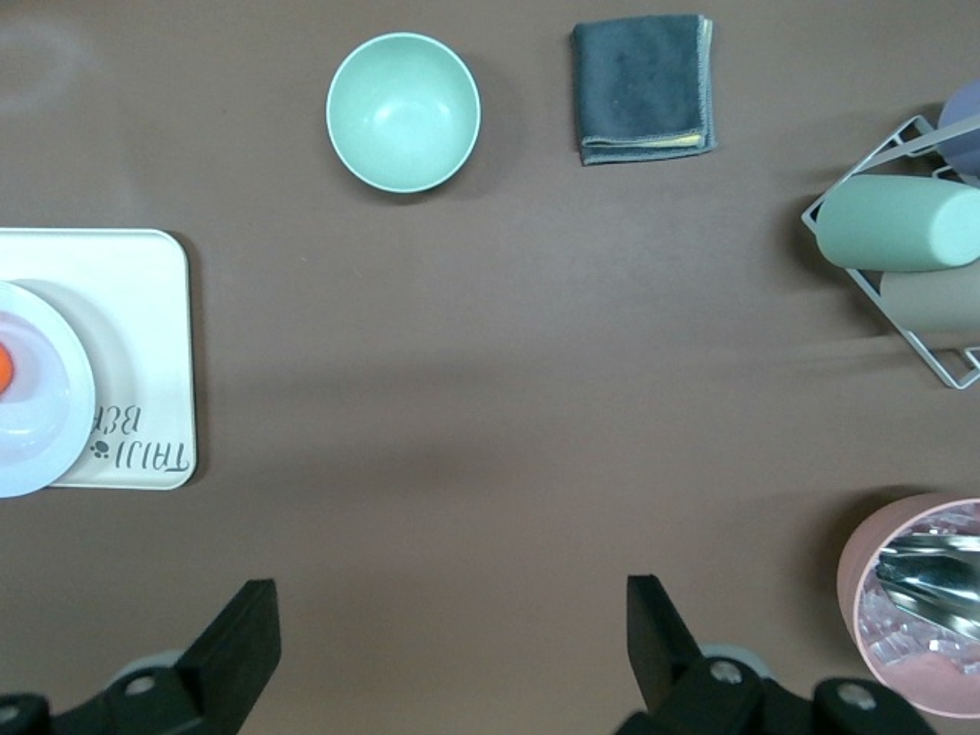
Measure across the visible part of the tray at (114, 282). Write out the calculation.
True size: about 26.6 cm
Opposite edges: (92, 230), (104, 487)
Apparent size = sqrt((104 - 92)^2 + (487 - 230)^2) = 257 px
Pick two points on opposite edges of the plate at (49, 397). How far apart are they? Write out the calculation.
True size: about 18.9 cm
Opposite edges: (47, 303), (47, 484)
Apparent size = 484 - 303 = 181 px
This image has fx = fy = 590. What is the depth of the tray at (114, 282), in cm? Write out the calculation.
Depth = focal length * true size / apparent size = 590 * 26.6 / 257 = 61.1 cm
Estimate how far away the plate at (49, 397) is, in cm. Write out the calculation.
Depth = focal length * true size / apparent size = 590 * 18.9 / 181 = 61.6 cm
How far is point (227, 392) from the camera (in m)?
0.605
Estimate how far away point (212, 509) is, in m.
0.621
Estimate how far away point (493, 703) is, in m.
0.630
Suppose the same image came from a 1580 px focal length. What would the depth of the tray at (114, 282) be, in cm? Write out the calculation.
Depth = focal length * true size / apparent size = 1580 * 26.6 / 257 = 163.5 cm
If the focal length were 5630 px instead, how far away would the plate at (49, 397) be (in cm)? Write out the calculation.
Depth = focal length * true size / apparent size = 5630 * 18.9 / 181 = 587.9 cm
